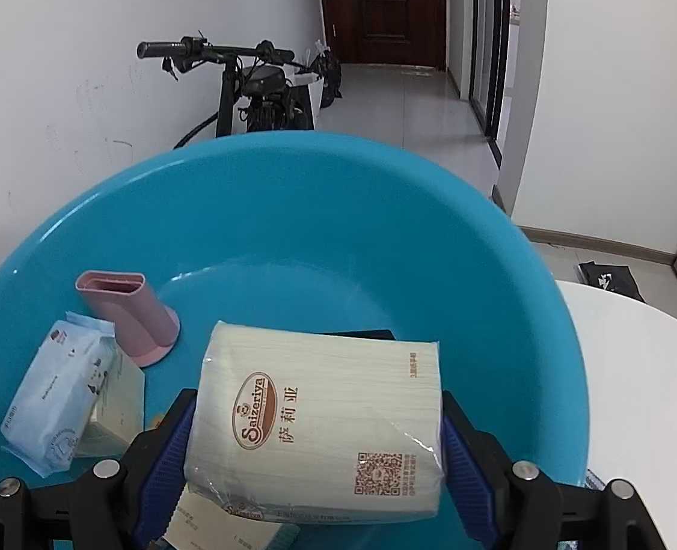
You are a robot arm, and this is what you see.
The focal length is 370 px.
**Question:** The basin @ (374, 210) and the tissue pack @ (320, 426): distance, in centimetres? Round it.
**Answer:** It's about 16 centimetres.

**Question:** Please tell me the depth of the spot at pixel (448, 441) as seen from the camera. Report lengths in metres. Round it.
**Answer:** The depth is 0.09 metres.

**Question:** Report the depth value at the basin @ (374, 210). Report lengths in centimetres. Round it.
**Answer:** Depth: 23 centimetres.

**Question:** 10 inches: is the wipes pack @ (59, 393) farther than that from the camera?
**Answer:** nope

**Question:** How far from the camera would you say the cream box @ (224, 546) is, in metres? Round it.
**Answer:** I'd say 0.11 metres.

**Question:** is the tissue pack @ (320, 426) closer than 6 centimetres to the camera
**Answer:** nope

